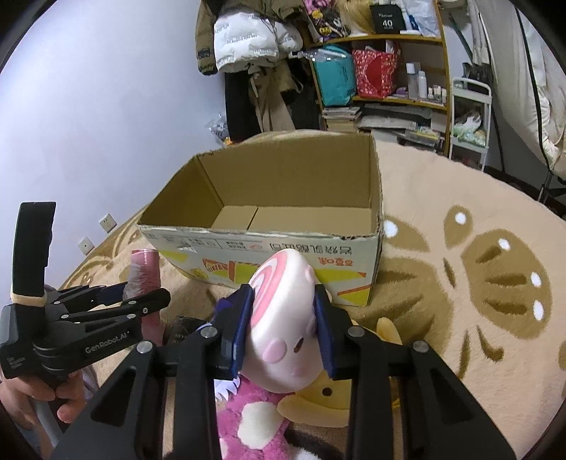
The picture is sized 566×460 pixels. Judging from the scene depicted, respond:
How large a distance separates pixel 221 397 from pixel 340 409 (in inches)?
3.73

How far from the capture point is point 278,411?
121mm

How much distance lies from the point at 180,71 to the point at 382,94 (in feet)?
3.656

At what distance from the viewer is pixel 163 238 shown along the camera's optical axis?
19.5cm

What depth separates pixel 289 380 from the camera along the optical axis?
0.302 feet

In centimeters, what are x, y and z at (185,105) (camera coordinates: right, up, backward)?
(-57.5, 76.6, -103.9)

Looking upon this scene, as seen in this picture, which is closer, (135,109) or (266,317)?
(266,317)

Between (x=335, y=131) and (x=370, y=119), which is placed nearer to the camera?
(x=370, y=119)

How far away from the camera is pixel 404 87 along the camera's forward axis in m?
0.805

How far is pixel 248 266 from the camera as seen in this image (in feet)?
0.620

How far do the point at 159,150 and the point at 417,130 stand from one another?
1395mm

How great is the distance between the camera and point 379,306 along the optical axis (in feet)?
0.640

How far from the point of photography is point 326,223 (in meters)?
0.282

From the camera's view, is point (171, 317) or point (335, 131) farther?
point (335, 131)

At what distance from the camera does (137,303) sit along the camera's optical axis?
13.9 cm

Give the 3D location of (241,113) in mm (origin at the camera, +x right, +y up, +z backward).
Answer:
(-228, 671, -1062)

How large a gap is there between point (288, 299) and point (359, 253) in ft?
0.210

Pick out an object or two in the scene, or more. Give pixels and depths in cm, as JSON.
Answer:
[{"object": "pink-and-white swirl plush", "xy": [281, 322], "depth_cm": 9.1}, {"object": "box", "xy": [269, 244], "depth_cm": 15.1}, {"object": "pink spotted plush", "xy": [255, 421], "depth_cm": 12.0}, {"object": "yellow plush", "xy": [340, 400], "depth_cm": 11.3}]
